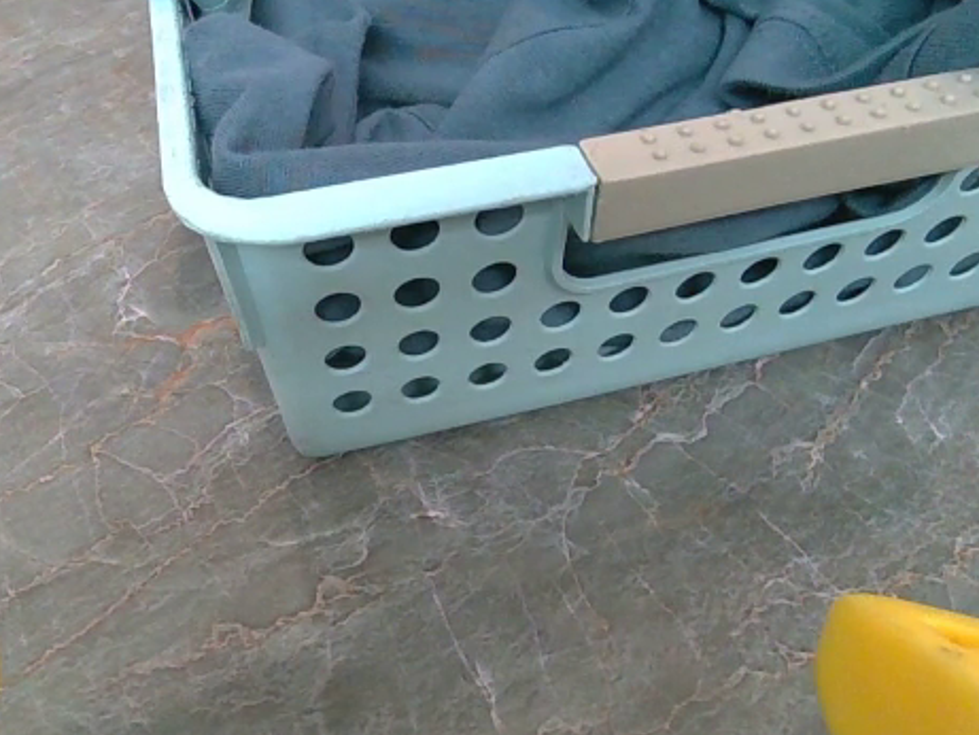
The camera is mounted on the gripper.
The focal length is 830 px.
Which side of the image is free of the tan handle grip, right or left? left
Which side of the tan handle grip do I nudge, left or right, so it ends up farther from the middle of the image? left
